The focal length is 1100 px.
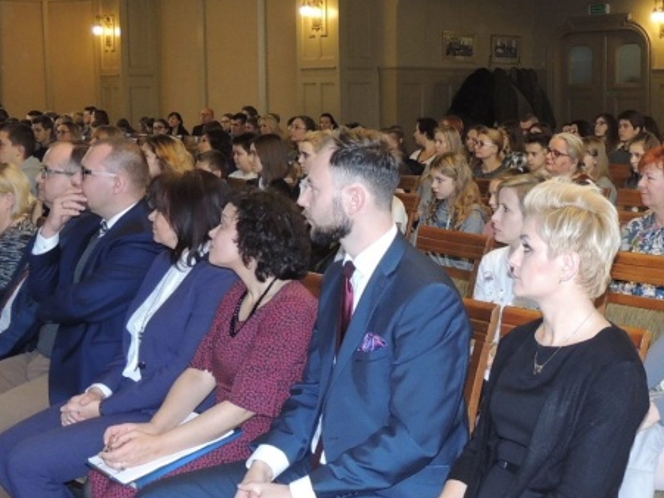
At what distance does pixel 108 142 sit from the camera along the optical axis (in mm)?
3632

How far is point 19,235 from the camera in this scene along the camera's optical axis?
420cm

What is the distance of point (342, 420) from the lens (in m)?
2.43

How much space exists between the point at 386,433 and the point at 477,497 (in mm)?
256

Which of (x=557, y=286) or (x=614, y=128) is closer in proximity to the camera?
(x=557, y=286)

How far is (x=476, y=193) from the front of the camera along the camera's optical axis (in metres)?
5.31

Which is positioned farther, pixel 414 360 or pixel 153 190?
pixel 153 190

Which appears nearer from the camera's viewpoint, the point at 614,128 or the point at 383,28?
the point at 614,128

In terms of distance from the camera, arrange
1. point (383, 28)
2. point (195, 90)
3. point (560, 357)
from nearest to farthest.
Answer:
point (560, 357)
point (383, 28)
point (195, 90)

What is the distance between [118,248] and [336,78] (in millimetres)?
9976

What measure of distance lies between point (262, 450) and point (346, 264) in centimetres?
47

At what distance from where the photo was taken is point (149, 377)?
3.13 m

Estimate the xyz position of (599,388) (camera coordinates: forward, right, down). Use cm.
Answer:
(200, 50, 26)

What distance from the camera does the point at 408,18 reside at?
43.2 feet

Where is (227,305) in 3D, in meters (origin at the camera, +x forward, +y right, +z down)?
(2.97, -0.28, 0.15)

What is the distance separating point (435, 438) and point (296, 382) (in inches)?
19.6

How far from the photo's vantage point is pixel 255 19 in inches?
596

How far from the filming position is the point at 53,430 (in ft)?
10.3

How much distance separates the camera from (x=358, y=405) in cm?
241

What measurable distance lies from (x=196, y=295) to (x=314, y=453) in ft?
2.35

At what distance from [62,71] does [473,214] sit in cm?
1406

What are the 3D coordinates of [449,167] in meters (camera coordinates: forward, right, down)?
(5.26, 0.57, -0.39)

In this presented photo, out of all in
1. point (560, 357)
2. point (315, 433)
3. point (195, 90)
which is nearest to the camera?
point (560, 357)
